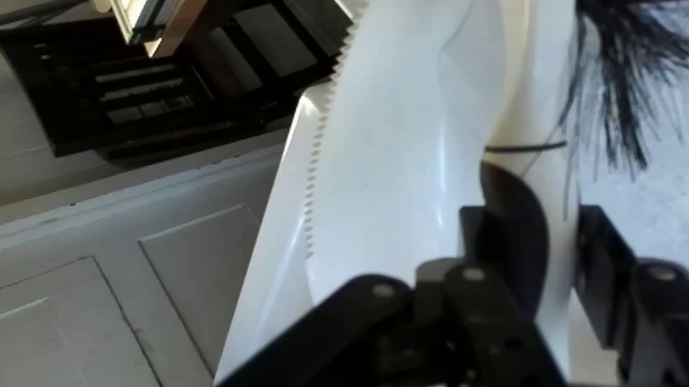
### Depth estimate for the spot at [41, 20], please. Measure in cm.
151.4 centimeters

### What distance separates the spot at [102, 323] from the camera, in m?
1.218 meters

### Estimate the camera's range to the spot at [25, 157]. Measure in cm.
134.4 centimeters

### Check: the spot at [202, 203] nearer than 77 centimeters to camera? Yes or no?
no

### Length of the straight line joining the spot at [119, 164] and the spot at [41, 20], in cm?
42.2 centimeters

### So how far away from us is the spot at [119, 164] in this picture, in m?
1.384 meters

